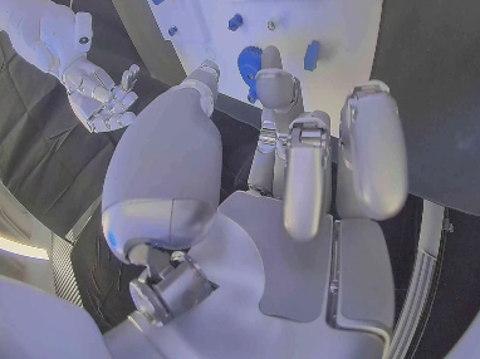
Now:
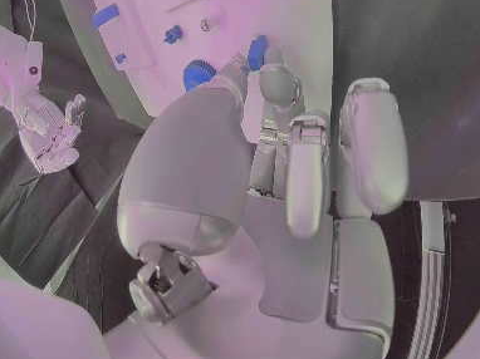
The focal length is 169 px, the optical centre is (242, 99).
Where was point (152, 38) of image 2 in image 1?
[208, 19]
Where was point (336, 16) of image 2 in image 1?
[378, 43]
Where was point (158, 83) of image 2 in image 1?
[208, 57]
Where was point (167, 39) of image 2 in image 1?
[231, 27]
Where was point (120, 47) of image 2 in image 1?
[171, 20]
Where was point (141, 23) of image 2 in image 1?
[200, 4]
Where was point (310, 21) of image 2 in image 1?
[359, 42]
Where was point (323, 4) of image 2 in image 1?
[371, 33]
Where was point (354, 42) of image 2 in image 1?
[389, 64]
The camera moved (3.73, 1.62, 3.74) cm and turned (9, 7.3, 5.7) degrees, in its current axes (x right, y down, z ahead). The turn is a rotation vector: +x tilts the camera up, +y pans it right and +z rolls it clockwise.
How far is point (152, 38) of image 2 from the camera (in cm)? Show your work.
Match in image 1: (208, 19)
Lens distortion: too large to triangulate
Depth by eye ≈ 21.2 cm
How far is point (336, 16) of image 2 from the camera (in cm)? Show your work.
Match in image 1: (378, 43)
Lens distortion: too large to triangulate
Depth by eye ≈ 10.8 cm
